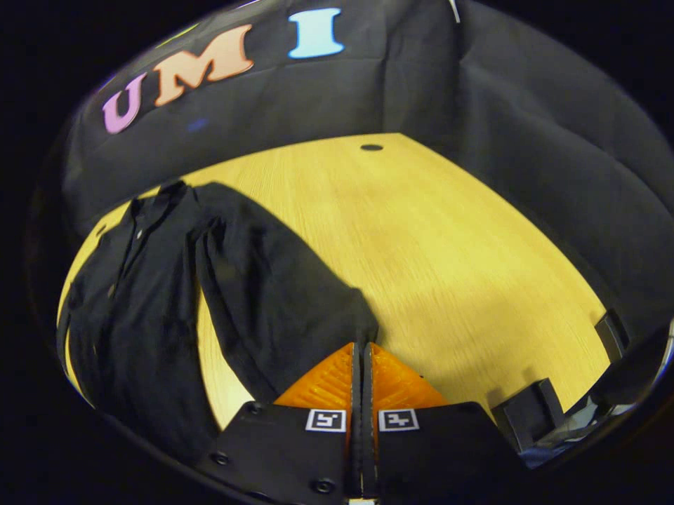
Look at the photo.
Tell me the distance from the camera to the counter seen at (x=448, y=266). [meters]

The counter seen at (x=448, y=266) appears at a camera distance of 0.222 meters.

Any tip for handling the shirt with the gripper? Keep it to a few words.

pinch the fabric gently, avoid snagging

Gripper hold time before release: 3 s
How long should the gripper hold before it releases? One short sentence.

It should hold for 3 s before releasing.

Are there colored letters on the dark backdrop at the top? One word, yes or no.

Yes

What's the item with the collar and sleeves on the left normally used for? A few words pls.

wearing on the upper body

